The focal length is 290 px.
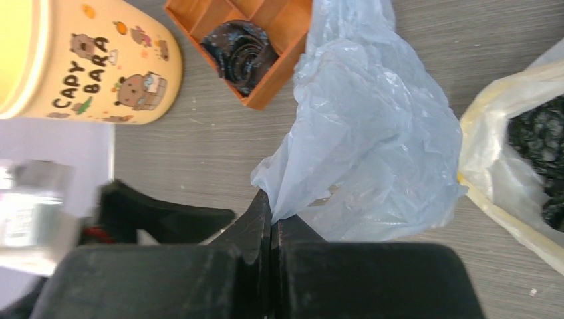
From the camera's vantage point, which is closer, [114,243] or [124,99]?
[114,243]

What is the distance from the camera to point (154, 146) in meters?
0.591

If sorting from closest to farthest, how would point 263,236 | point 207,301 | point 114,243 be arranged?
point 207,301
point 263,236
point 114,243

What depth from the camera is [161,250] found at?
0.113 feet

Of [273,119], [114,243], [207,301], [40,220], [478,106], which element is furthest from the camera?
[273,119]

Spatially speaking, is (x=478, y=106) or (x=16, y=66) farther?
(x=16, y=66)

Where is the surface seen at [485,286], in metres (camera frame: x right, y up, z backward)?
(0.239, -0.143, -0.329)

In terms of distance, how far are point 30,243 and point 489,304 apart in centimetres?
43.6

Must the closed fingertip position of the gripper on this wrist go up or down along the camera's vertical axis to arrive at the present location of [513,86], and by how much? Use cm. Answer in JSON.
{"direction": "up", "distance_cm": 8.5}

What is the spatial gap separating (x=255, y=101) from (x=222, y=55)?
8.4 cm

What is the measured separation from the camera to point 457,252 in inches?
13.46

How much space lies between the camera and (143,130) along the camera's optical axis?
1.993 feet

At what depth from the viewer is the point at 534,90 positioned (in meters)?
0.243

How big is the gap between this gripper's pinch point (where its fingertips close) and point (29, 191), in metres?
0.138

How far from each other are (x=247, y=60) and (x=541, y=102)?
1.165ft

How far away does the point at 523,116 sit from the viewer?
0.283 m

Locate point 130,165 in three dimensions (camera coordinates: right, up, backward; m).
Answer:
(-0.325, -0.005, -0.630)

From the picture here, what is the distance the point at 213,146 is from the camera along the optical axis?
518 mm

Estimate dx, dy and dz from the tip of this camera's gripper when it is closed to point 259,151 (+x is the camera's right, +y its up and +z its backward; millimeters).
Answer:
(-28, 37, -323)

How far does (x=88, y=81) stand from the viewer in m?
0.401

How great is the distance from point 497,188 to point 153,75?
51.4 centimetres

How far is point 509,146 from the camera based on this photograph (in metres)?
0.302

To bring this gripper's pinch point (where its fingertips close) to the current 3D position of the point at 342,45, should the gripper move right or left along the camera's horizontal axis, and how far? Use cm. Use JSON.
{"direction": "right", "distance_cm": 4.2}

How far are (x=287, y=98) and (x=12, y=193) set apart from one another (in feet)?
1.153

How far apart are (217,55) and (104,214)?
0.945 feet

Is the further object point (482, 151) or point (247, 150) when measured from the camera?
point (247, 150)

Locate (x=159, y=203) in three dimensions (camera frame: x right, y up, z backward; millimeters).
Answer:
(-115, -39, -277)
